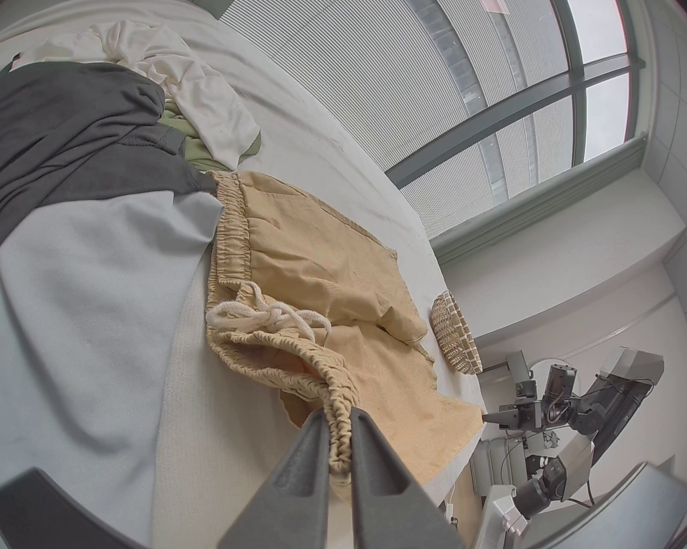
Q1. depth check: the surface at x=210, y=193 vs the surface at x=392, y=119, which is farther
A1. the surface at x=392, y=119

Q2. please estimate depth for the surface at x=168, y=320
A2. 12.3 cm

Q3. camera to the surface at x=351, y=154 distance pls
A3. 78.4 cm

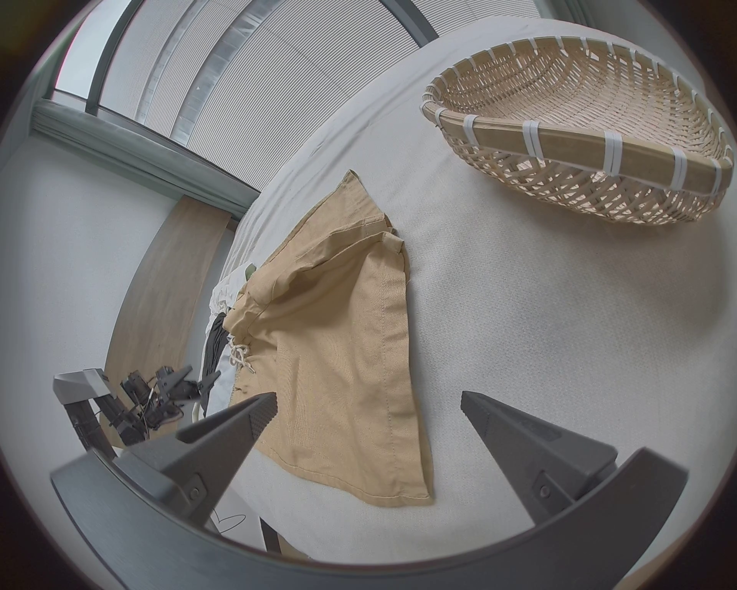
Q4. depth check: the surface at x=339, y=418 vs the surface at x=350, y=138, which is farther
A4. the surface at x=350, y=138

Q5. please estimate depth for the surface at x=280, y=295
A5. 25.9 cm

Q6. camera to the surface at x=393, y=173 distance pls
A6. 24.9 cm

